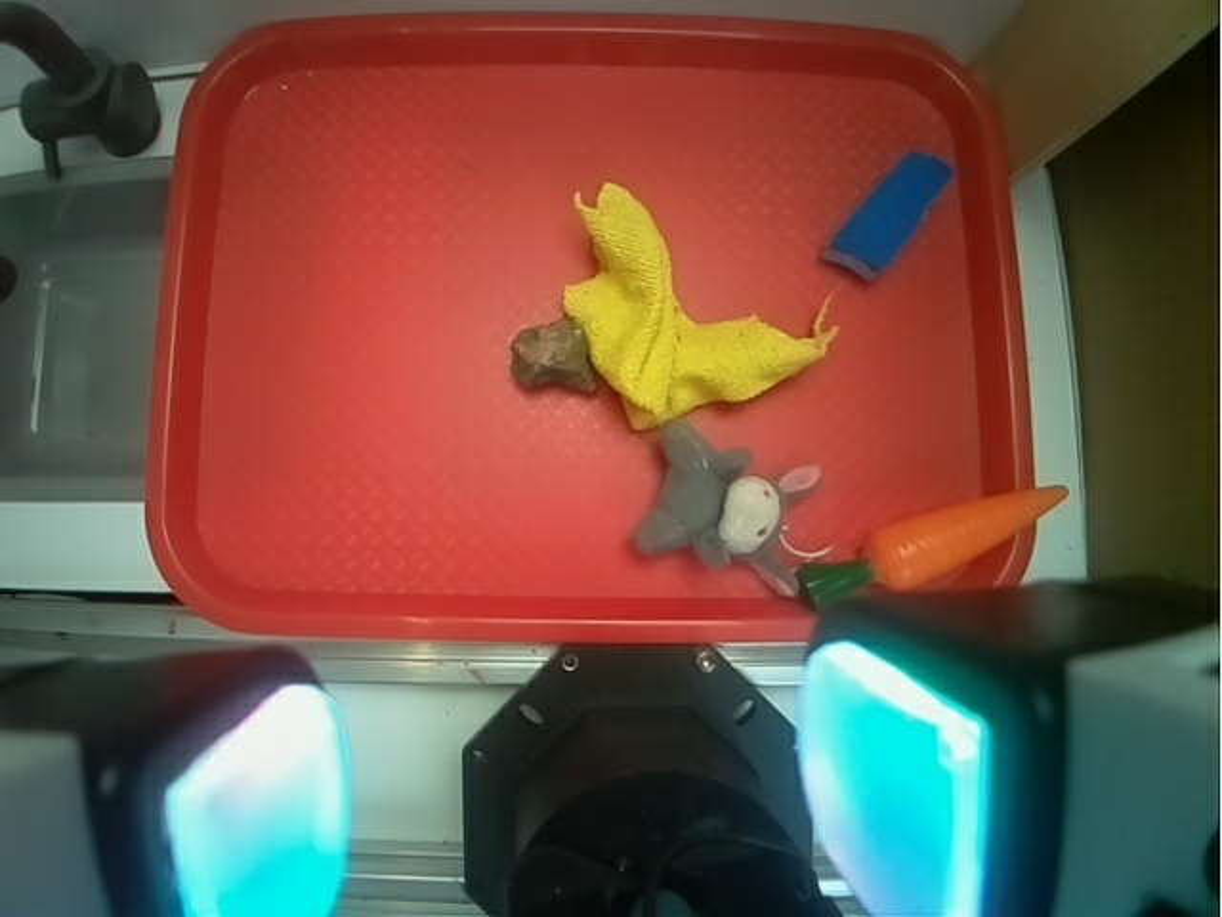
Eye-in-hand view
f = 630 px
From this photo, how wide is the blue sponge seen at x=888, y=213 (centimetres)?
2.9
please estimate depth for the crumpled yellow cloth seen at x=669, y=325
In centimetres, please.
27.4
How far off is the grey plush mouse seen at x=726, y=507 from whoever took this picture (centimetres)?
26.4
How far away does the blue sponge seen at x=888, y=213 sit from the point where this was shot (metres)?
0.292
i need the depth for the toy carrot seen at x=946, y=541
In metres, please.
0.274
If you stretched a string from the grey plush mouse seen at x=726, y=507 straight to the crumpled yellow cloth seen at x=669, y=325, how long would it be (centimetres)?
8.2
